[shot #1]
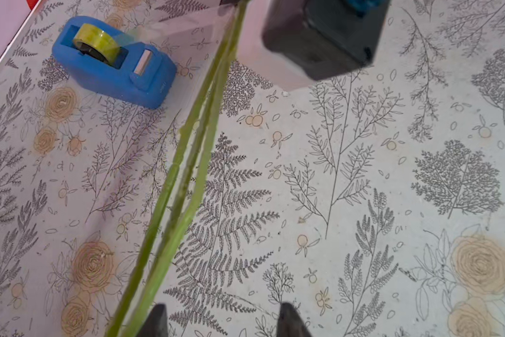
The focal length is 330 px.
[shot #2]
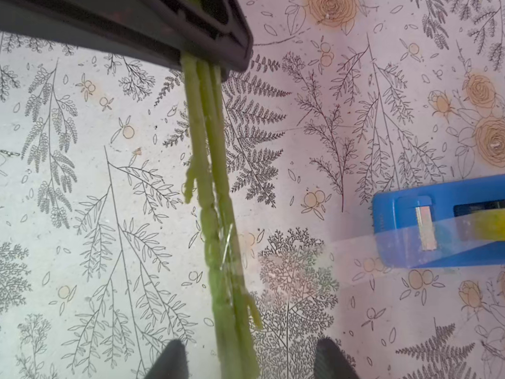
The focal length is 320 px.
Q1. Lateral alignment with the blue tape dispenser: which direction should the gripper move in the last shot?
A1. right

